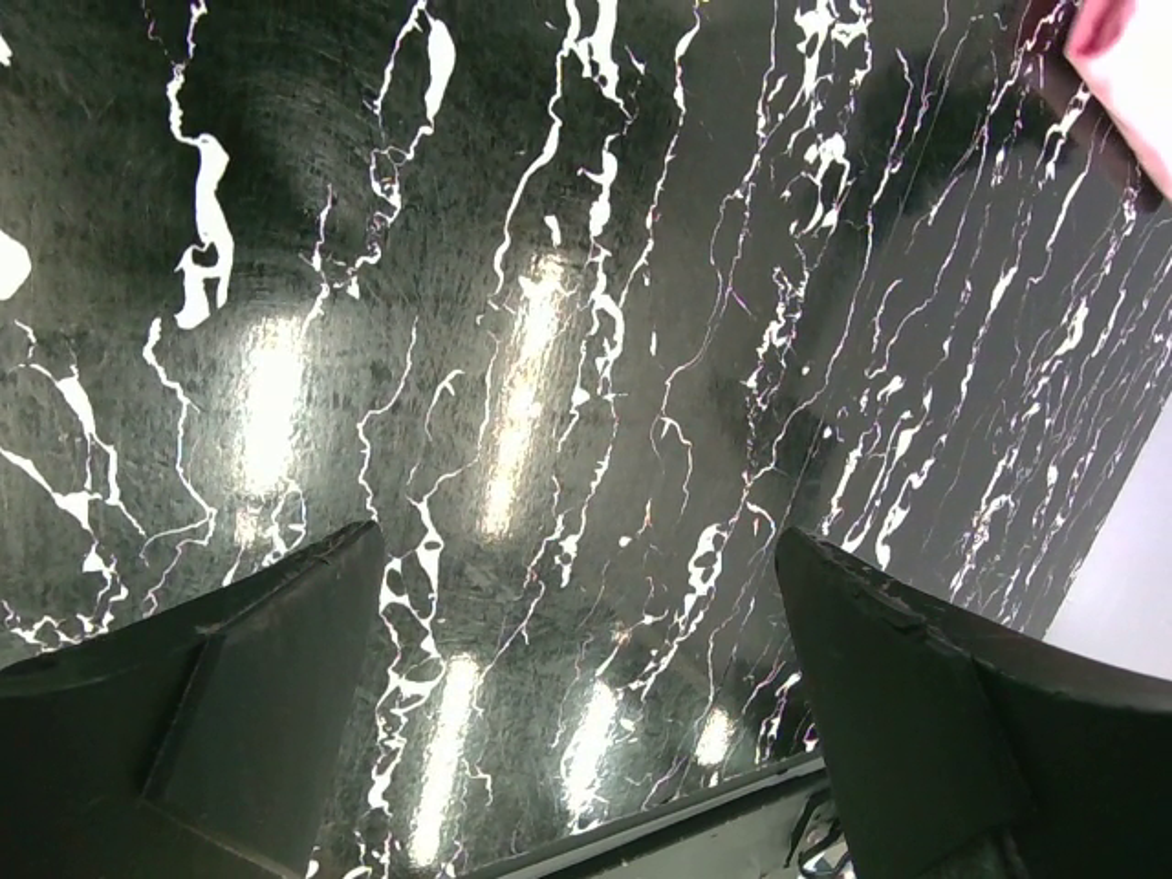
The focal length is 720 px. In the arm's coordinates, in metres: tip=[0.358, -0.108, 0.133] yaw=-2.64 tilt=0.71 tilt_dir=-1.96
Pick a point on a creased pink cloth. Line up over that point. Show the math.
Creased pink cloth: at (1121, 37)
Going straight down, the gripper lands at: (383, 374)
Offset right in the picture ≈ 0.405 m
Offset up in the picture ≈ 0.121 m
Picture right, in the arm's axes = (cos(yaw), sin(yaw)) = (cos(-2.64), sin(-2.64)) = (-0.877, -0.481)
Picture up, in the arm's axes = (-sin(yaw), cos(yaw)) = (0.481, -0.877)
Move = offset right × picture right + offset up × picture up = 0.405 × (-0.877, -0.481) + 0.121 × (0.481, -0.877) = (-0.297, -0.301) m
New position = tip + move = (0.358, -0.108) + (-0.297, -0.301) = (0.061, -0.409) m
Length of the move = √((-0.297)² + (-0.301)²) = 0.423 m
Lined up to begin with (within 0.02 m)? 0.423 ≥ 0.02, so no
